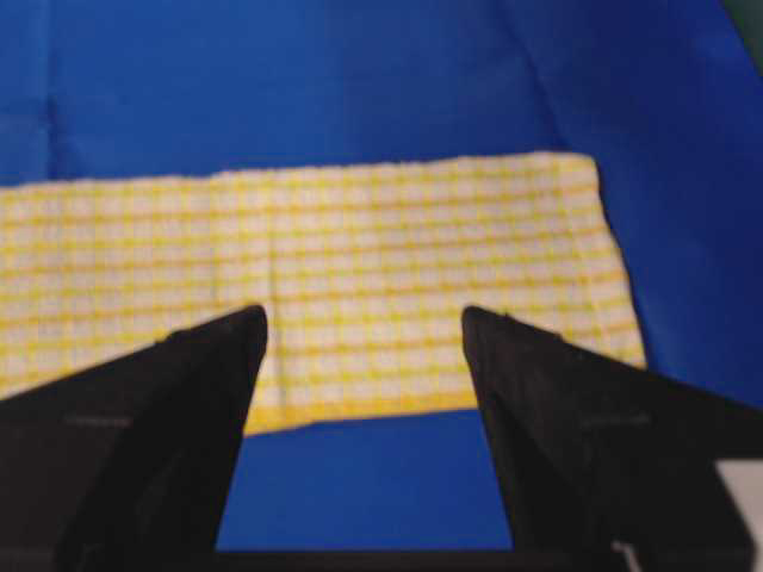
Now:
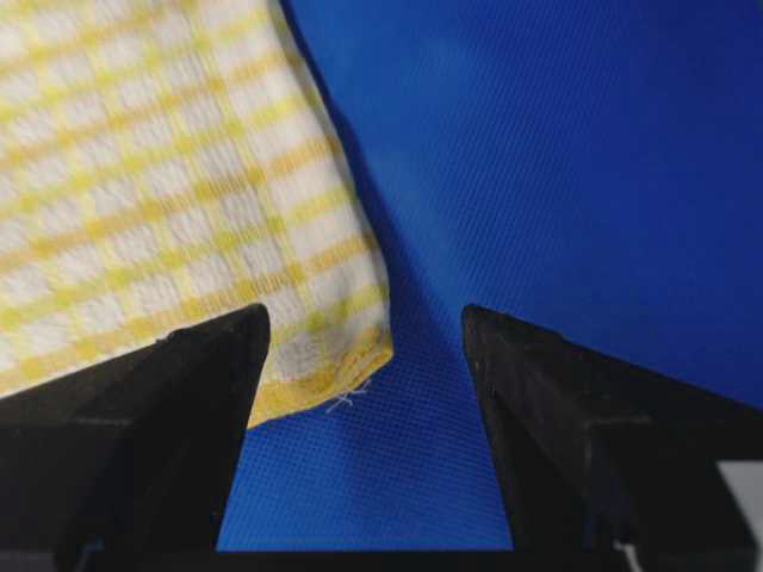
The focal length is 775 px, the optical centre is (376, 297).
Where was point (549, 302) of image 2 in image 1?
[742, 365]
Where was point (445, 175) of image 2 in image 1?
[690, 287]
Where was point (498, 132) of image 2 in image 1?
[723, 275]
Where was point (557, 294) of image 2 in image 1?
[747, 363]
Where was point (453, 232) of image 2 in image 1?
[691, 317]
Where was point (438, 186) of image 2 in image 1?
[685, 291]
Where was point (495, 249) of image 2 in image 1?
[714, 331]
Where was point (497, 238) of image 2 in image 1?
[716, 326]
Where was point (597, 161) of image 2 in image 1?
out of view
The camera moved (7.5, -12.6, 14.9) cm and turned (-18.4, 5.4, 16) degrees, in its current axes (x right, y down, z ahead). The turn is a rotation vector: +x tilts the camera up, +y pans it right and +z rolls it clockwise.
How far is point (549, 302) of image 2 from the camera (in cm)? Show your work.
In image 1: (742, 365)
Lens distortion: small
Without the rotation = (742, 365) rotated by (18.4, -5.4, -16) degrees = (640, 22)
Parallax in y = 22 - 302 = -280 px
Pixels from centre = 22 - 297 = -275 px
Depth = (focal length · move down - pixels from centre · move ahead) / parallax = (775 · (-12.6) - (-275) · 14.9) / (-280) = (-9765 - (-4097.5)) / (-280) = -5667.5 / (-280) = 20.2 cm
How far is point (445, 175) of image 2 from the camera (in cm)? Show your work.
In image 1: (690, 287)
Lens distortion: small
Without the rotation = (690, 287) rotated by (18.4, -5.4, -16) degrees = (577, -47)
Parallax in y = -47 - 175 = -222 px
Pixels from centre = -47 - 297 = -344 px
Depth = (focal length · move down - pixels from centre · move ahead) / parallax = (775 · (-12.6) - (-344) · 14.9) / (-222) = (-9765 - (-5125.6)) / (-222) = -4639.4 / (-222) = 20.9 cm
